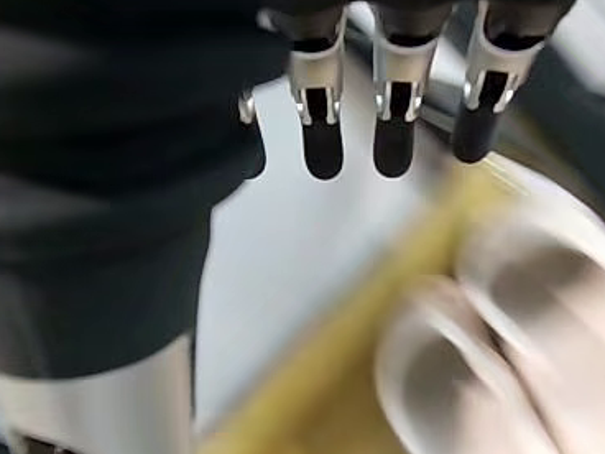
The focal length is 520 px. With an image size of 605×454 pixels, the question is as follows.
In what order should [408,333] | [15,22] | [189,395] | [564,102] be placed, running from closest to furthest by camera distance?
[15,22], [189,395], [564,102], [408,333]

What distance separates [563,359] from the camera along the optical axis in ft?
1.093

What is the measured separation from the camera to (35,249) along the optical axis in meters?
0.050

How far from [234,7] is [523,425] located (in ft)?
1.099

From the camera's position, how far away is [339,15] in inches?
4.79

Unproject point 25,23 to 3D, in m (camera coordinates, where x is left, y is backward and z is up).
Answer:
(0.023, -0.045, 0.017)

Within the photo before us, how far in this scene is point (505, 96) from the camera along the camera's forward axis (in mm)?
143

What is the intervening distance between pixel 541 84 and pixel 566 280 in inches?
7.99

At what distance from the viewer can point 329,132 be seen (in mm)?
171

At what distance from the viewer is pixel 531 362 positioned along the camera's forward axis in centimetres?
34.6

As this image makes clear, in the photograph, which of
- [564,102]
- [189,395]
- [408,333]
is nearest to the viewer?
[189,395]

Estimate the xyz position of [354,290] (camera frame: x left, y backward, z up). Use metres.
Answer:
(-0.050, -0.489, -0.061)

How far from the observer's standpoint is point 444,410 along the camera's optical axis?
370 mm

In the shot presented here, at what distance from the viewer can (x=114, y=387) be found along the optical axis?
0.058m

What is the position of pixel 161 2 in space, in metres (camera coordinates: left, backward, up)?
(0.013, -0.050, 0.021)

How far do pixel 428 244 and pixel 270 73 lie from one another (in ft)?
1.409

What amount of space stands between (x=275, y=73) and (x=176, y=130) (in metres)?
0.018

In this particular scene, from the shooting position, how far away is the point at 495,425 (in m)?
0.335

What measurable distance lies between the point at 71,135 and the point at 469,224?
45.3cm

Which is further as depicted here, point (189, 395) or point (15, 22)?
point (189, 395)

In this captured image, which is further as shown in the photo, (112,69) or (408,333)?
(408,333)

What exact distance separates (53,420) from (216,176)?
0.115 ft
